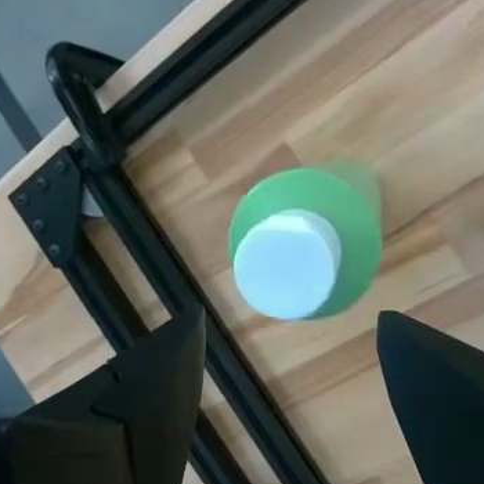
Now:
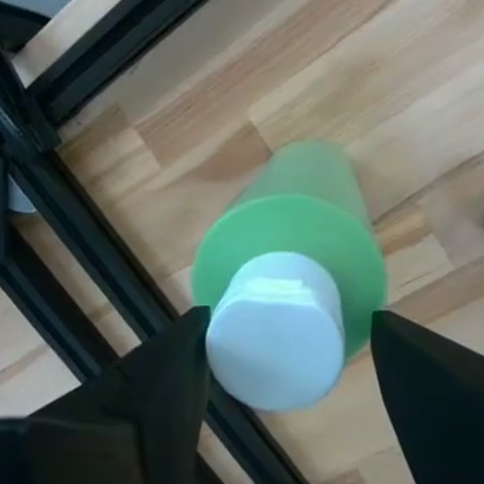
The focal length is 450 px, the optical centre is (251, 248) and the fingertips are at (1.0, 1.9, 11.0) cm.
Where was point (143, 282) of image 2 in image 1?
[188, 283]
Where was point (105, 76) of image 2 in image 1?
[166, 105]
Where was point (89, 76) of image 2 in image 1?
[153, 105]
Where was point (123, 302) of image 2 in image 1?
[170, 297]
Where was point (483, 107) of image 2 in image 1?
out of view
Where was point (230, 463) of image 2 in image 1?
[259, 464]
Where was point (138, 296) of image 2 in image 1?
[184, 294]
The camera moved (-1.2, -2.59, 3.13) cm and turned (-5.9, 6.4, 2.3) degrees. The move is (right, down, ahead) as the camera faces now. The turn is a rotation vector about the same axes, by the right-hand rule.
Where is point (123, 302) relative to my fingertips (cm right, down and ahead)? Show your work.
In image 1: (170, 297)
Lens distortion: small
Corrected for the turn = (170, 297) rotated by (5.9, -6.4, -2.3) degrees = (119, 255)
Parallax in y = 255 - 302 = -47 px
Pixels from centre = 255 - 248 = 7 px
Depth = (focal length * move down - pixels from centre * move ahead) / parallax = (450 * (-2.59) - 7 * 3.13) / (-47) = (-1165.5 - 21.91) / (-47) = -1187.41 / (-47) = 25.3 cm
Right of the camera = (x - centre x) * depth / focal length = (123 - 251) * 25.3 / 450 = -7.2 cm
Down from the camera = (y - centre y) * depth / focal length = (302 - 248) * 25.3 / 450 = 3.0 cm
From the fingertips = (right, down, depth) - fingertips = (-7.2, 3.0, 25.3) - (1.0, 1.9, 11.0) = (-8.2, 1.1, 14.3) cm
Between the fingers? no
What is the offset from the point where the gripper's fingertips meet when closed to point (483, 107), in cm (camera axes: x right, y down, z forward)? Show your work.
In image 1: out of view, so can't triangulate
Depth ~ 21.0 cm
Right of the camera = (x - centre x) * depth / focal length = (483 - 251) * 21.0 / 450 = 10.8 cm
Down from the camera = (y - centre y) * depth / focal length = (107 - 248) * 21.0 / 450 = -6.6 cm
From the fingertips = (right, down, depth) - fingertips = (10.8, -6.6, 21.0) - (1.0, 1.9, 11.0) = (9.8, -8.5, 10.0) cm
Between the fingers? no
